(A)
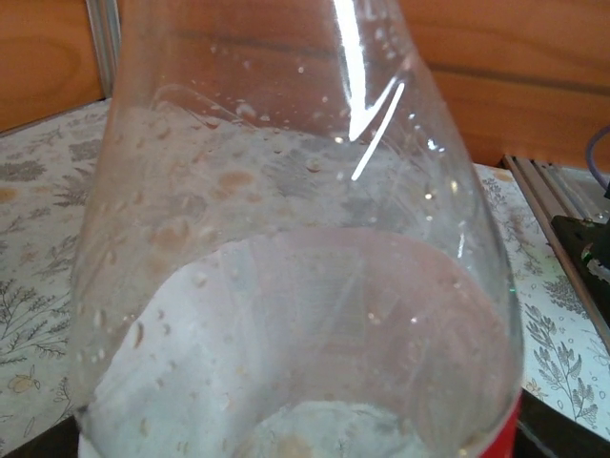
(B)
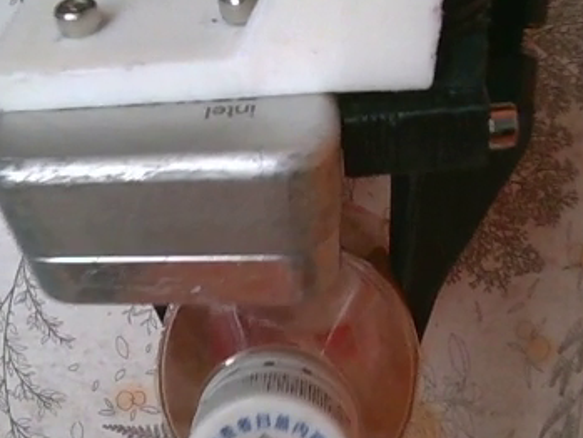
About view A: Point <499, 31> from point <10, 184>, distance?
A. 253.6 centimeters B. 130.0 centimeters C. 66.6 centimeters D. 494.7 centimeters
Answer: C. 66.6 centimeters
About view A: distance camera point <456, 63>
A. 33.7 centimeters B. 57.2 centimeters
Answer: B. 57.2 centimeters
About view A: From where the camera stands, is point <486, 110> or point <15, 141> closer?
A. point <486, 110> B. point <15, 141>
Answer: B. point <15, 141>
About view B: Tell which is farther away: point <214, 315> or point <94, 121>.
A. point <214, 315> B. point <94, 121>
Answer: A. point <214, 315>
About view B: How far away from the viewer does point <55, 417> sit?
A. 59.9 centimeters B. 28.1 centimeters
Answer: B. 28.1 centimeters
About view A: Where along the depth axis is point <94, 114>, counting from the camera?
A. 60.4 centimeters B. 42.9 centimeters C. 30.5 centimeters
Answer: A. 60.4 centimeters
